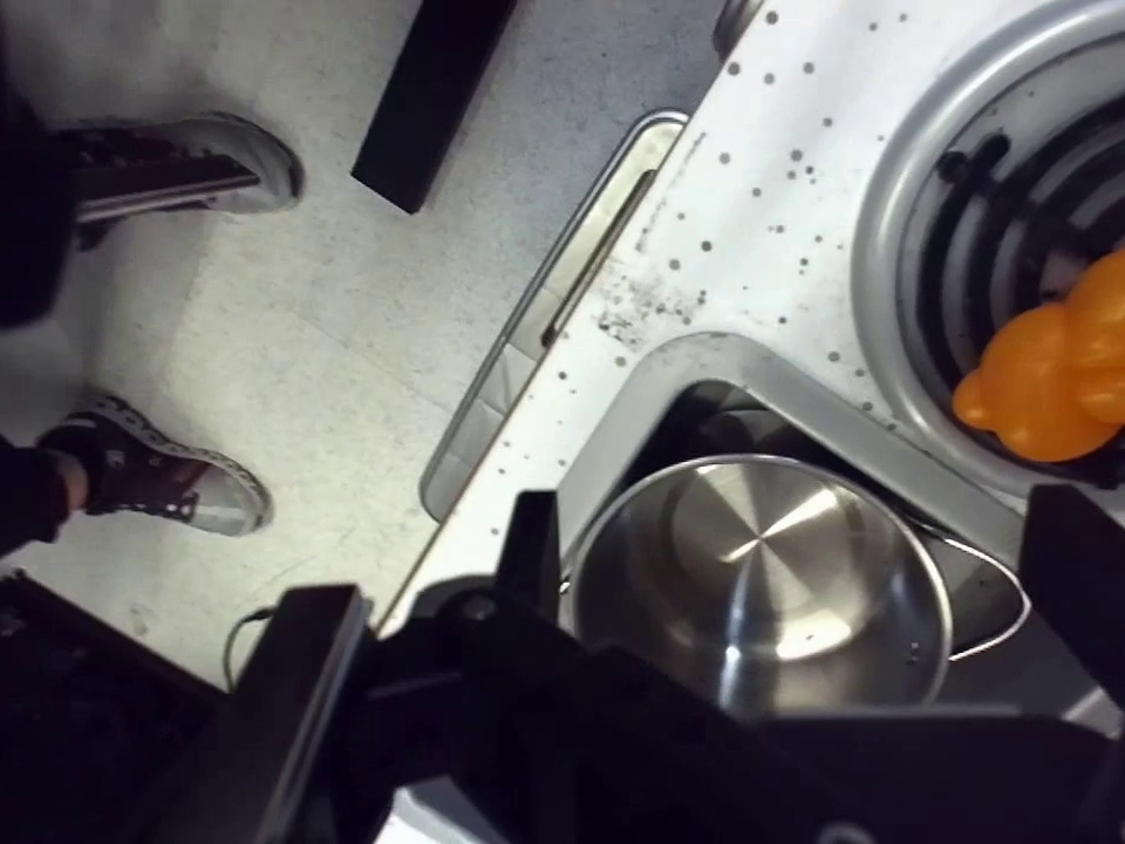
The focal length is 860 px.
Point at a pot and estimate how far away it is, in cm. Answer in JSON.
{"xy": [743, 574], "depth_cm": 30.4}
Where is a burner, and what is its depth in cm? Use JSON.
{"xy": [977, 264], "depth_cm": 21.9}
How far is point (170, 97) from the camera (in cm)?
86.4
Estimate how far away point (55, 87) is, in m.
0.882
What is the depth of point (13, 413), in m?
1.066
